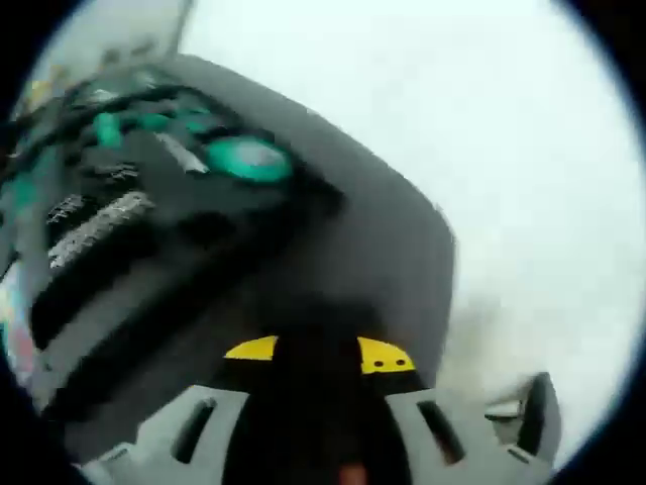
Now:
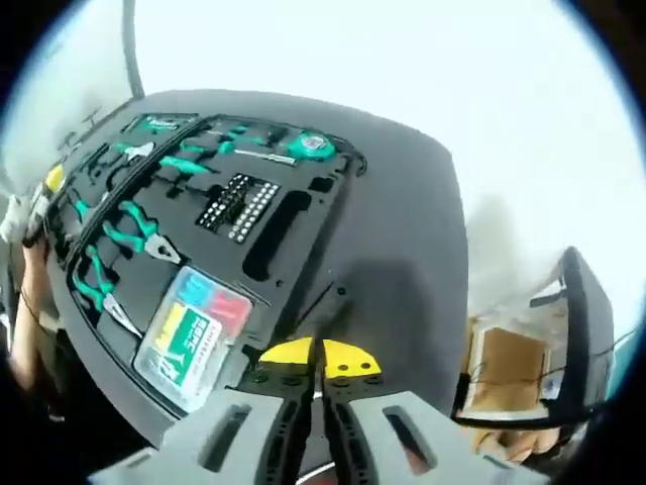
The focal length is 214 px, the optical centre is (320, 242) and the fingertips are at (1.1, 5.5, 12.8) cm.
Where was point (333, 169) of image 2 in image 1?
[248, 207]
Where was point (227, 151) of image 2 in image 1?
[152, 127]
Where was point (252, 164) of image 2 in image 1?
[152, 155]
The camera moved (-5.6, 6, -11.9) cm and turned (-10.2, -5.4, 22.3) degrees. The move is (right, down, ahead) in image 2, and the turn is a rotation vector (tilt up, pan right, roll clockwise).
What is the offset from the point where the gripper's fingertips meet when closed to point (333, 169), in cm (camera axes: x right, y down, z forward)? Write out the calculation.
Match in image 1: (248, 207)
Lens distortion: small
Corrected for the turn = (248, 207) rotated by (10.2, 5.4, -22.3) degrees = (252, 196)
Parallax in x = 252 − 333 = -81 px
Pixels from centre = 252 − 320 = -68 px
Depth = (focal length × move right − pixels from centre × move ahead) / parallax = (214 × (-5.6) − (-68) × (-11.9)) / (-81) = (-1198.4 − 809.2) / (-81) = -2007.6 / (-81) = 24.8 cm
Right of the camera ≈ 1.6 cm
Down from the camera ≈ -8.8 cm
Offset = (right, down, depth) − fingertips = (1.6, -8.8, 24.8) − (1.1, 5.5, 12.8) = (0.5, -14.3, 12.0) cm
If I closed now, would that point be between the fingertips? no
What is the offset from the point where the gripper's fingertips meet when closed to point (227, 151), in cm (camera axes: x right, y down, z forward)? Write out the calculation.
Match in image 1: (152, 127)
Lens distortion: too large to triangulate
Depth by eye ≈ 25.4 cm
Right of the camera ≈ -12.7 cm
Down from the camera ≈ -12.5 cm
Offset = (right, down, depth) − fingertips = (-12.7, -12.5, 25.4) − (1.1, 5.5, 12.8) = (-13.8, -18.0, 12.6) cm
If I closed now, would that point be between the fingertips? no
